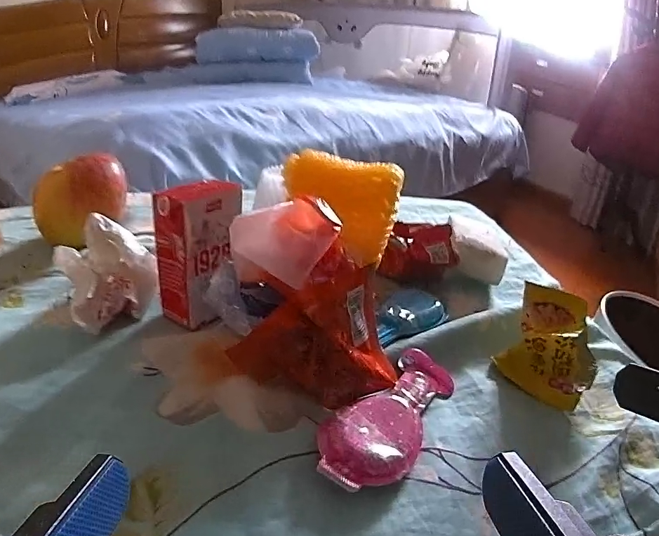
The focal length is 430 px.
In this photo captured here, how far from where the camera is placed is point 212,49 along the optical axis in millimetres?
1643

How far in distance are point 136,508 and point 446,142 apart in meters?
1.14

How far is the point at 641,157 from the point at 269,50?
1826mm

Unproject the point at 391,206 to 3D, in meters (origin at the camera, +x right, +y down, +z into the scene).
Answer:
(0.037, -0.037, 0.257)

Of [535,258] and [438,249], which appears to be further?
[535,258]

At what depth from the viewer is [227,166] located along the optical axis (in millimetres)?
589

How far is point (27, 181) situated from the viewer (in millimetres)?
669

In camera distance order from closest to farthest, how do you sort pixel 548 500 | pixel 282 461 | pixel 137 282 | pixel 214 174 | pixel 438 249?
1. pixel 548 500
2. pixel 282 461
3. pixel 137 282
4. pixel 438 249
5. pixel 214 174

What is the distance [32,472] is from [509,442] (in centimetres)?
24.0

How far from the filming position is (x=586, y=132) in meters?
1.95

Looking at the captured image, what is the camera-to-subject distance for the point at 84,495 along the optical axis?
7.5 centimetres

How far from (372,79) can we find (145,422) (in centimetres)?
229.8

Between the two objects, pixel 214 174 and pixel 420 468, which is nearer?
pixel 420 468

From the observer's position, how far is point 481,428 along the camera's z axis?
0.683ft

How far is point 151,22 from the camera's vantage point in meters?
2.25

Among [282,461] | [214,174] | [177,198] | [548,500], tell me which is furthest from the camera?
[214,174]

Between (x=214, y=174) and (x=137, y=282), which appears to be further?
(x=214, y=174)

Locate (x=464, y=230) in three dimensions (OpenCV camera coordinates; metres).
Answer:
(0.115, -0.034, 0.359)

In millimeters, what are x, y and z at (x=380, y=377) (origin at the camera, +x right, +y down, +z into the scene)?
(27, 56, 217)

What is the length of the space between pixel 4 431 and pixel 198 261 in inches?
5.85

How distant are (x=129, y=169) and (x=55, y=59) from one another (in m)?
2.11

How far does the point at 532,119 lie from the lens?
7.927ft

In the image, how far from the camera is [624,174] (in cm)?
198.7
